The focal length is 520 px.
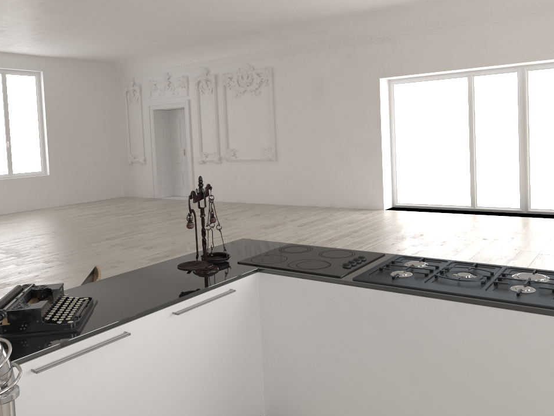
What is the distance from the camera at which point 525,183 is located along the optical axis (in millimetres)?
9133

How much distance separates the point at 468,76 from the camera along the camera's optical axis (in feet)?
30.8

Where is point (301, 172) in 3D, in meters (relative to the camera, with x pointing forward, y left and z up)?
(11.32, -0.55, 0.77)

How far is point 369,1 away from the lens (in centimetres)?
870

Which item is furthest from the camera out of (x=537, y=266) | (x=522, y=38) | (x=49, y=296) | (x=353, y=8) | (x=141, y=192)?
(x=141, y=192)

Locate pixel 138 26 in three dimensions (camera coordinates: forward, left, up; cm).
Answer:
(979, 271, 354)

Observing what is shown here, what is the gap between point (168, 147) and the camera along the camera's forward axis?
1436cm

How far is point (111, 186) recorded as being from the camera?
578 inches

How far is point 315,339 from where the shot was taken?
2520 mm

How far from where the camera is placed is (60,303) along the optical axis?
6.80 ft

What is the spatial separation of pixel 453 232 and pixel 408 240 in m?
0.90

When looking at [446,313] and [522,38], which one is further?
[522,38]

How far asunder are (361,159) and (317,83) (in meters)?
1.89

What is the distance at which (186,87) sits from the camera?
13.0 metres

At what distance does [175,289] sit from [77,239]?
22.4 ft

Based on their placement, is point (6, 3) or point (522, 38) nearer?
point (6, 3)

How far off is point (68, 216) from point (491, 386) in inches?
427

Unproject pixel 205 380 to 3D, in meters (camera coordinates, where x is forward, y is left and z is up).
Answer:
(2.40, 0.32, -0.77)

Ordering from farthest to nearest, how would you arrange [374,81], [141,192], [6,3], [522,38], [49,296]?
[141,192]
[374,81]
[522,38]
[6,3]
[49,296]

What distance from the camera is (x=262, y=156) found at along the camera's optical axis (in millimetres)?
11881

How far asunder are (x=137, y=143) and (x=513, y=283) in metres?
13.3

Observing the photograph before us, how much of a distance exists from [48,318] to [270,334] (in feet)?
3.73

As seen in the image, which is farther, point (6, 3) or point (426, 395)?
point (6, 3)
